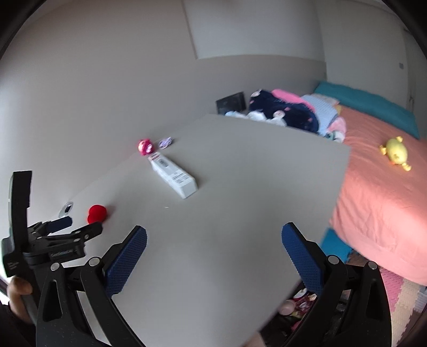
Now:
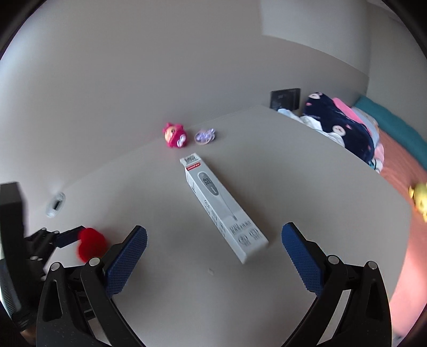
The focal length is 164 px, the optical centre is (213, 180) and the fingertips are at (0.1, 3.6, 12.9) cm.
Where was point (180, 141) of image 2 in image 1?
[148, 149]
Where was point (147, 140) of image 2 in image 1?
[127, 154]
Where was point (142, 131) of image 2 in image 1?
[123, 148]
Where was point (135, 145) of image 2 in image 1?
[120, 159]
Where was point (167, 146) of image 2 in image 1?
[140, 154]
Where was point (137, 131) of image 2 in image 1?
[119, 149]
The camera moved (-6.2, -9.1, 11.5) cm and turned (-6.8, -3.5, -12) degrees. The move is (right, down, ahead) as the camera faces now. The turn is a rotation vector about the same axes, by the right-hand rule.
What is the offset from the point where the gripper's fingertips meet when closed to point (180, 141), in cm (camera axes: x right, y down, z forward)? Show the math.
Match in image 1: (148, 149)
Lens distortion: too large to triangulate
Depth ~ 27.5 cm
Right of the camera ~ -5.7 cm
Down from the camera ~ -6.7 cm
From the fingertips = (right, down, depth) - fingertips = (-5.7, -6.7, 27.5) - (0.1, 3.6, 12.9) = (-5.8, -10.3, 14.6) cm
Between the fingers? no
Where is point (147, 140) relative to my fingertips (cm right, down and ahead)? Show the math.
Match in image 1: (127, 154)
Lens distortion: too large to triangulate
Depth ~ 31.8 cm
Right of the camera ~ -13.9 cm
Down from the camera ~ -8.4 cm
From the fingertips = (right, down, depth) - fingertips = (-13.9, -8.4, 31.8) - (0.1, 3.6, 12.9) = (-14.0, -12.0, 18.9) cm
Between the fingers? no
